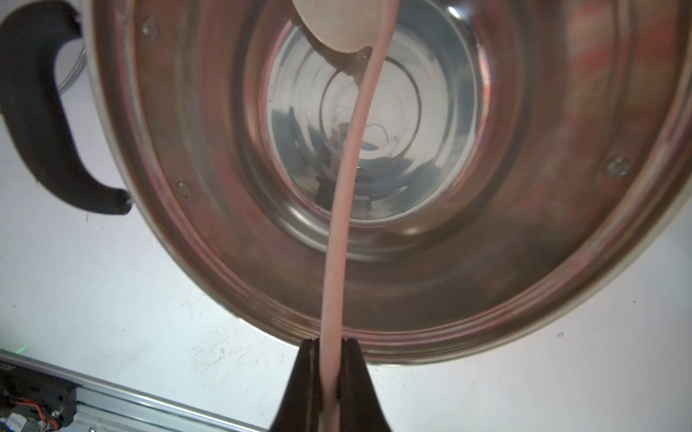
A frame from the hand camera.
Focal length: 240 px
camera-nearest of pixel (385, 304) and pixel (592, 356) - pixel (385, 304)
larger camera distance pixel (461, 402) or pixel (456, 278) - pixel (461, 402)
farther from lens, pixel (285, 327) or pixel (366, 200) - pixel (366, 200)
